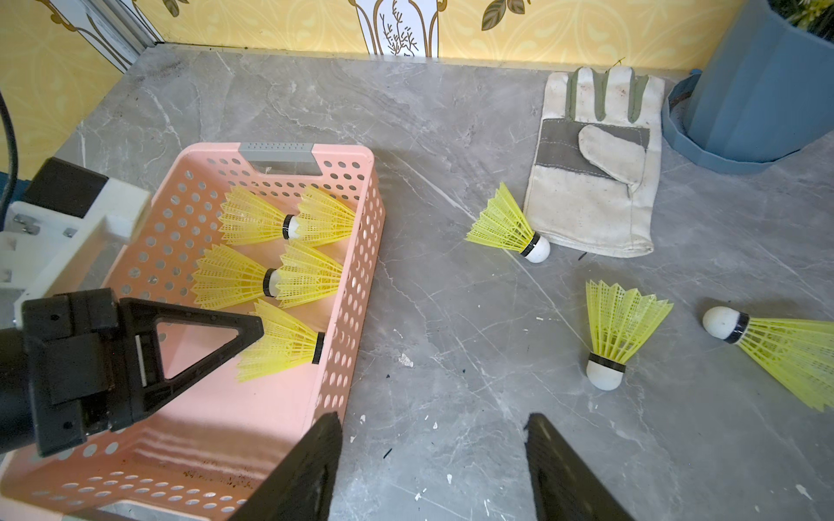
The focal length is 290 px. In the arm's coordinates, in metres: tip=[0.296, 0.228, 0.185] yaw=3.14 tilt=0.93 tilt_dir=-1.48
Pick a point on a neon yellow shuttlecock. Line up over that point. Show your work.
Neon yellow shuttlecock: pixel (288, 346)
Going straight down, the gripper lands at: (452, 423)
Gap right in the picture ≈ -0.142 m
Gap up in the picture ≈ 0.056 m
Picture right, in the arm's axes = (cos(yaw), sin(yaw)) = (cos(3.14), sin(3.14)) = (-1.000, 0.002)
Picture up, in the arm's axes = (-sin(yaw), cos(yaw)) = (-0.002, -1.000)
Move = gap right * picture right + gap up * picture up = -0.142 * (-1.000, 0.002) + 0.056 * (-0.002, -1.000) = (0.142, -0.056) m
Target = tip + move = (0.296, 0.228) + (0.142, -0.056) = (0.438, 0.172) m
Length of the move = sqrt(0.142^2 + (-0.056)^2) = 0.153 m
Lined up before moving (within 0.02 m)? 0.153 >= 0.02, so no
